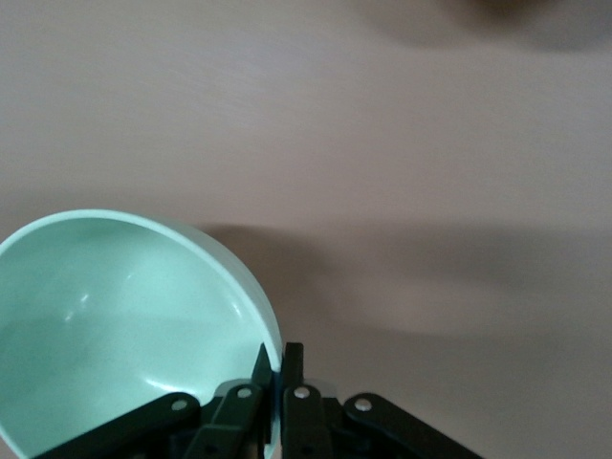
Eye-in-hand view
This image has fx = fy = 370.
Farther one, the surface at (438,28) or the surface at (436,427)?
the surface at (436,427)

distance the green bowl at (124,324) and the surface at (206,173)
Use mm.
90 mm

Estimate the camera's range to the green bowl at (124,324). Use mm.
186 mm

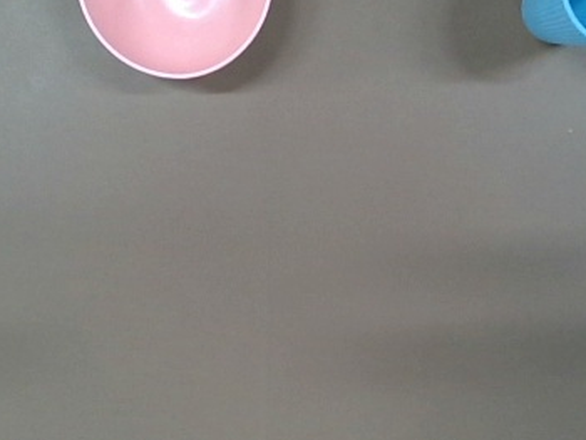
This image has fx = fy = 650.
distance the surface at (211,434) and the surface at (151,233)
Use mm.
181 mm

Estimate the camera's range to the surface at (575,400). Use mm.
548 mm

